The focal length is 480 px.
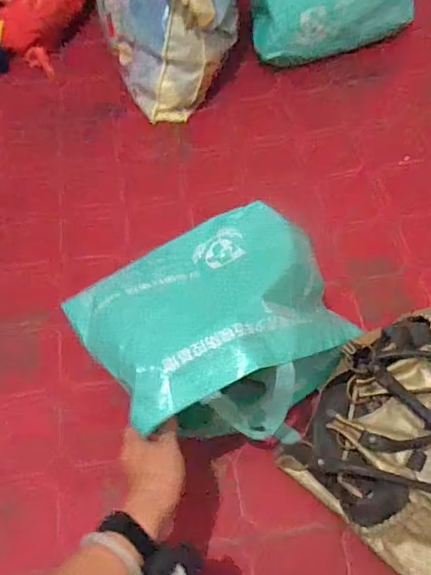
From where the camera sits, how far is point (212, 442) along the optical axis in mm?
672

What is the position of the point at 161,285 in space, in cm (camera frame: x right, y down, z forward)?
(-7.2, 0.1, 63.0)

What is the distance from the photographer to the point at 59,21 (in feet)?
4.042

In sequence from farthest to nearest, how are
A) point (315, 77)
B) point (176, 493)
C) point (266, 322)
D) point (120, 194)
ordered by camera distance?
1. point (315, 77)
2. point (120, 194)
3. point (266, 322)
4. point (176, 493)

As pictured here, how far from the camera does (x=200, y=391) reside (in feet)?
1.669

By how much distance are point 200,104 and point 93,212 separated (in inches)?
13.61

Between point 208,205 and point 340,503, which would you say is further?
point 208,205

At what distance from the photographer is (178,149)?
1.068 m

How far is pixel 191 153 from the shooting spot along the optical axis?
106.1 cm

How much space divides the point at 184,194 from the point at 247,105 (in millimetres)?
286

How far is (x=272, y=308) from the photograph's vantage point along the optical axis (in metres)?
0.573

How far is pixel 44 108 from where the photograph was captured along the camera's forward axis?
3.773ft

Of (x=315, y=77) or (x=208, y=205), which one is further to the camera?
(x=315, y=77)

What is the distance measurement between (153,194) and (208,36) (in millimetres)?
329

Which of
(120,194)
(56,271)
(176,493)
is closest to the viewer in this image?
(176,493)

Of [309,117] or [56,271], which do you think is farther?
[309,117]

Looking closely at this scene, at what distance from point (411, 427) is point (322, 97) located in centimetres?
73.5

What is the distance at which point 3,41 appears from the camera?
1.193m

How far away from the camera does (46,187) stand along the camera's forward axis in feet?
3.324

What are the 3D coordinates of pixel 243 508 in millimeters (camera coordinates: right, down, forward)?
(39, 310, 637)

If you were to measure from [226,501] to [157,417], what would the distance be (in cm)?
22.4

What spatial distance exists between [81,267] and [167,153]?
32.8 centimetres

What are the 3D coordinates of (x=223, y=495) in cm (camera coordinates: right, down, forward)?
(1.1, 29.2, 64.0)
